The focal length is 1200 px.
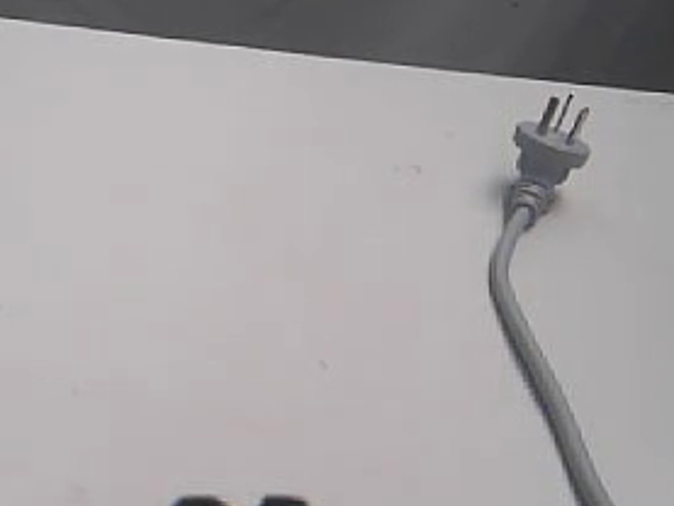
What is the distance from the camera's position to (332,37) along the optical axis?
1.249 meters

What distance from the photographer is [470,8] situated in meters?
1.228

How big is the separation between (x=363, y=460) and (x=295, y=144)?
0.234m

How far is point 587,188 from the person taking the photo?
589 millimetres

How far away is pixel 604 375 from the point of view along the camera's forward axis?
0.459 meters

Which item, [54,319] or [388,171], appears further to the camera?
[388,171]

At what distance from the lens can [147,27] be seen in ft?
4.079

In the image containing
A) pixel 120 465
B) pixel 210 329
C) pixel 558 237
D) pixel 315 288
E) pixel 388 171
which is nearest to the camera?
pixel 120 465

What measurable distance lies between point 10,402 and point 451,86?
0.357 metres

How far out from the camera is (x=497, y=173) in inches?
23.34

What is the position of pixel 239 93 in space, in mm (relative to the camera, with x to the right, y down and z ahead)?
(-52, -85, 642)

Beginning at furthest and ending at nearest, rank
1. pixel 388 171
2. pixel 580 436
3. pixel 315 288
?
pixel 388 171, pixel 315 288, pixel 580 436

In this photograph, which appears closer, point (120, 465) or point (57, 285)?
point (120, 465)

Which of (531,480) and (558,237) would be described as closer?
(531,480)

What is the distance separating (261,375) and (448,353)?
75 mm

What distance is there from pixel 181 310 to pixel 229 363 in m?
0.039

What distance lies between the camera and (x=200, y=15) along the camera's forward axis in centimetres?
123.7

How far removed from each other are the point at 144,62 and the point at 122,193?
15.3 cm

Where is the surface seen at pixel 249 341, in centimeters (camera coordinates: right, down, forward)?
(-3.3, 3.4, 45.1)

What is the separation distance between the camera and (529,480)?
0.404 m

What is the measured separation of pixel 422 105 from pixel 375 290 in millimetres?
189

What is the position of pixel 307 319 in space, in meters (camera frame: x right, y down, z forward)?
(-0.011, 0.026, 0.468)

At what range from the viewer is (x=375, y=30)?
1244mm
